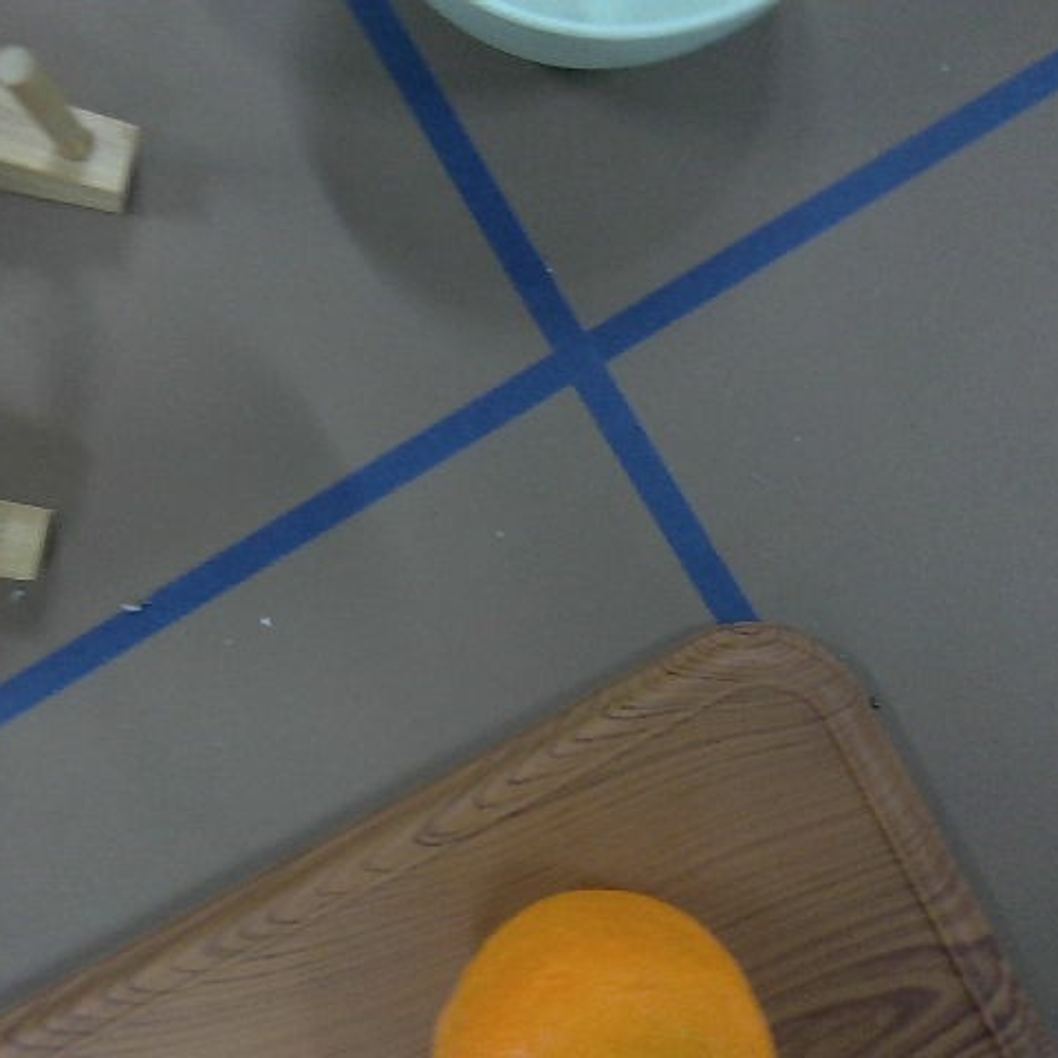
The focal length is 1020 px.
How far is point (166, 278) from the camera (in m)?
0.277
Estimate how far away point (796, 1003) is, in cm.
26.0
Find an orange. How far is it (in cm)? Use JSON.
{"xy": [602, 979], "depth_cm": 22.0}
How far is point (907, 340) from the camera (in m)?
0.279
